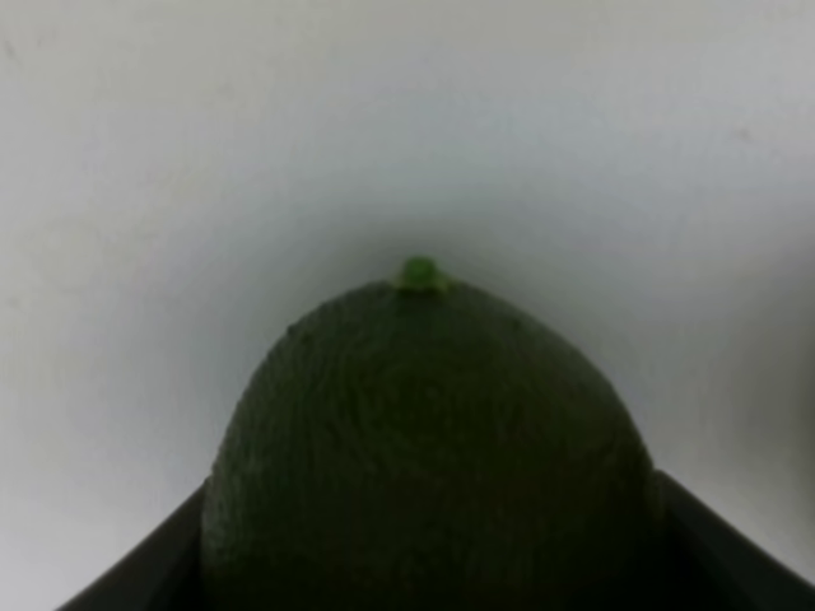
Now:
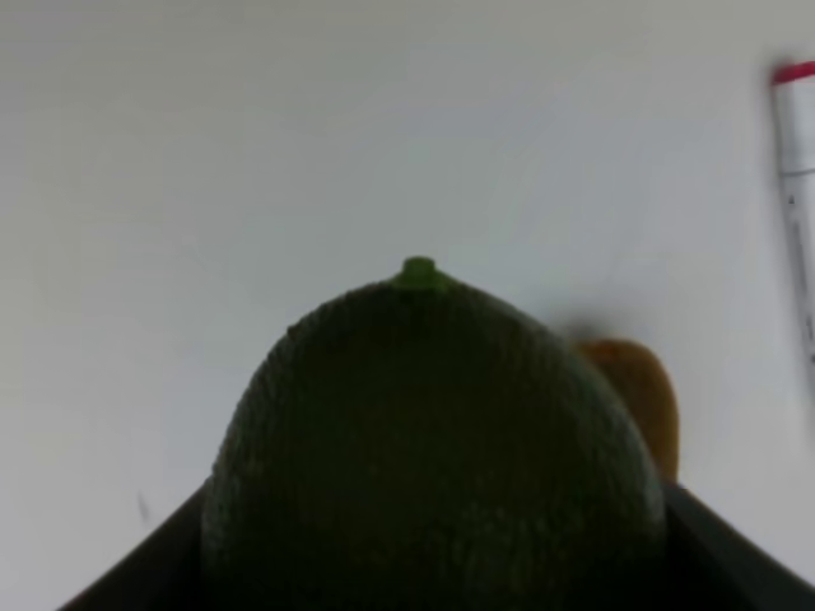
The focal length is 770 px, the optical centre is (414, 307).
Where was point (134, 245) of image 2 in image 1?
out of view
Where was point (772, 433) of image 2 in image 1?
out of view
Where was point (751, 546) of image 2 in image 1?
on the gripper
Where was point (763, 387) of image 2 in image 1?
out of view
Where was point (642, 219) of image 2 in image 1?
out of view
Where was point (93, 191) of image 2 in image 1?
out of view
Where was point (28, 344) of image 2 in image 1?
out of view
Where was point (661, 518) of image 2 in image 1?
on the gripper
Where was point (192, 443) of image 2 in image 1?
[92, 391]
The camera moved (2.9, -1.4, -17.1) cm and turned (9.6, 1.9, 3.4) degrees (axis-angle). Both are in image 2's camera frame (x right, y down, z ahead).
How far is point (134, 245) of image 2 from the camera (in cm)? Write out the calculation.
In image 1: out of view, so can't triangulate
Depth by eye: about 26.9 cm
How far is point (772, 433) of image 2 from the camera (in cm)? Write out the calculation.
In image 1: out of view, so can't triangulate
Depth by eye: about 31.3 cm
